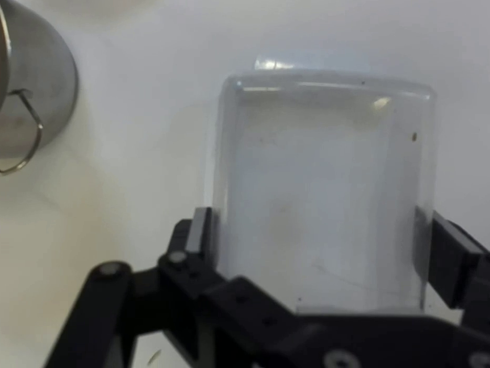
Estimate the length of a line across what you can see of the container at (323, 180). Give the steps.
Actual size: about 11.8 cm
Edge pixels: (212, 184), (432, 200)
Apparent size = sqrt((432 - 212)^2 + (200 - 184)^2) = 221 px
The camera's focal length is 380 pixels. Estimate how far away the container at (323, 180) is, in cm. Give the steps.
Depth = focal length * actual size / apparent size = 380 * 11.8 / 221 = 20.3 cm
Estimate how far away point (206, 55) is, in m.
0.21
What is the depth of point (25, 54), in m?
0.17
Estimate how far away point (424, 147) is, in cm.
20.4
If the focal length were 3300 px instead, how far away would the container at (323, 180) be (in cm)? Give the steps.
Depth = focal length * actual size / apparent size = 3300 * 11.8 / 221 = 176.2 cm
